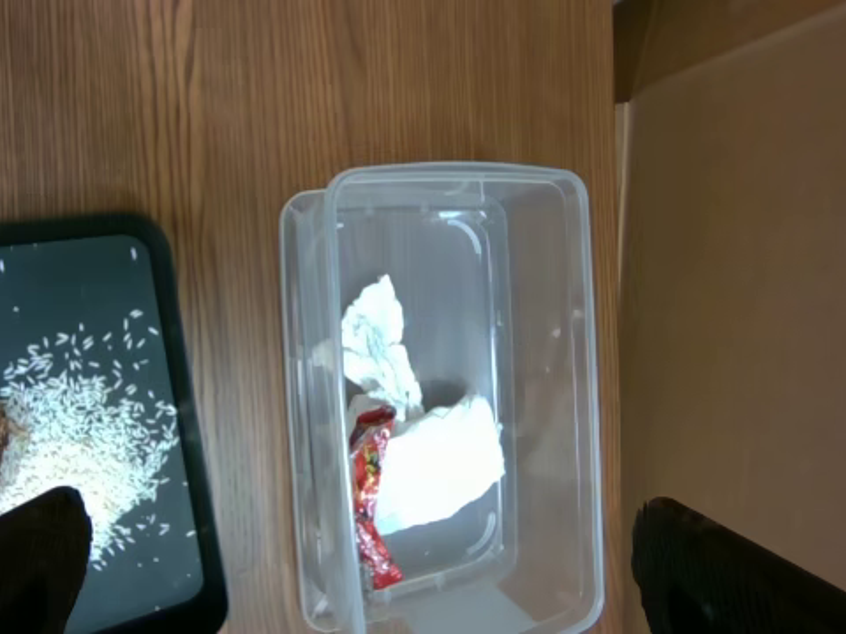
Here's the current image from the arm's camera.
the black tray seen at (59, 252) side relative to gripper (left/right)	left
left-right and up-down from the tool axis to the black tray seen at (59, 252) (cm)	19 to the left, 4 down
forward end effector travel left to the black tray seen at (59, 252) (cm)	26
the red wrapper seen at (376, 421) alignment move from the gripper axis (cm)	1 to the right, 16 down
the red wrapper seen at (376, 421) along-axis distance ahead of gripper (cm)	24
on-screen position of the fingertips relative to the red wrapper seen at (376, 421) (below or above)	below
